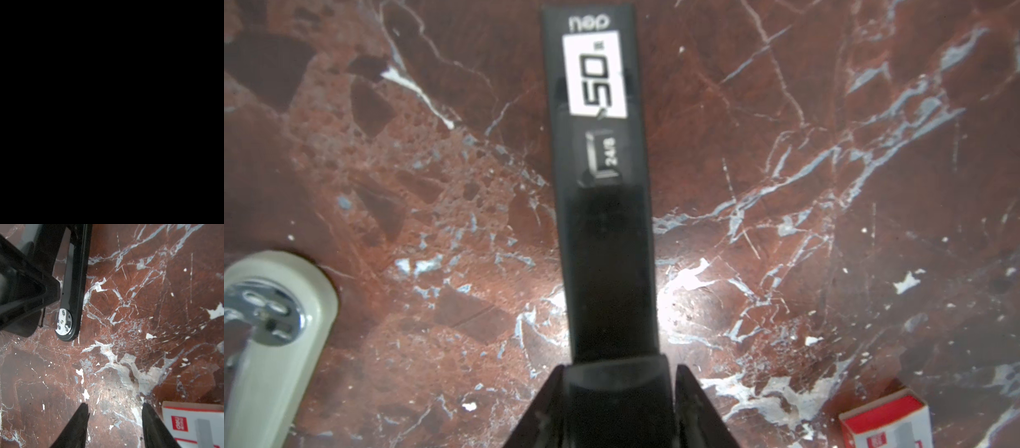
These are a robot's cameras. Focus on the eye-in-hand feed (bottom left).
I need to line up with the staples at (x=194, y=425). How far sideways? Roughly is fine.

Right: 6 cm

